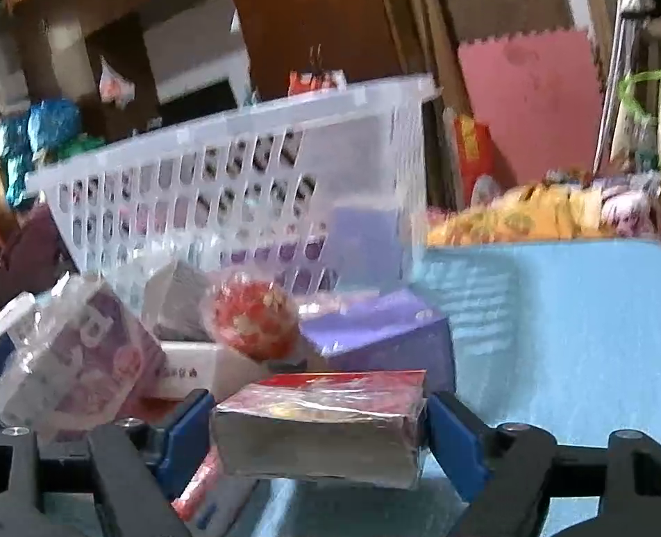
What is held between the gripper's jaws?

A small box

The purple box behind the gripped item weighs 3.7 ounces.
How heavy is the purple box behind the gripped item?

It weighs 3.7 ounces.

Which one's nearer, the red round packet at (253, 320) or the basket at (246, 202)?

The red round packet.

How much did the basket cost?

Can't tell from the photo

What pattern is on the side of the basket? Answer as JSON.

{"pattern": "rows of oval holes"}

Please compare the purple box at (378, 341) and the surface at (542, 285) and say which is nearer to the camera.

The purple box at (378, 341).

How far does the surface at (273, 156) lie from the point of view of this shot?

0.259 m.

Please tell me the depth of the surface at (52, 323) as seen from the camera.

0.158 m.

